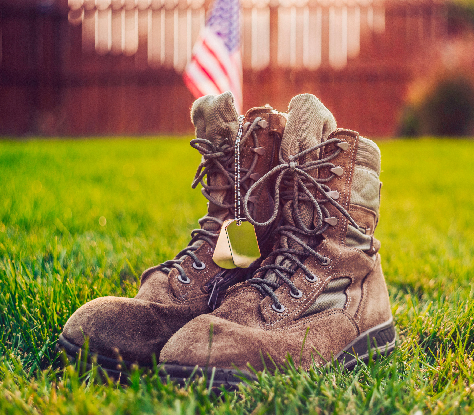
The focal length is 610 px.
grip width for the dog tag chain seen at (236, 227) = 31 millimeters.
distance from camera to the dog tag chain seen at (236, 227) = 582 millimeters.
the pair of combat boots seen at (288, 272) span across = 267 millimeters.
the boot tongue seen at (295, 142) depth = 590 millimeters.
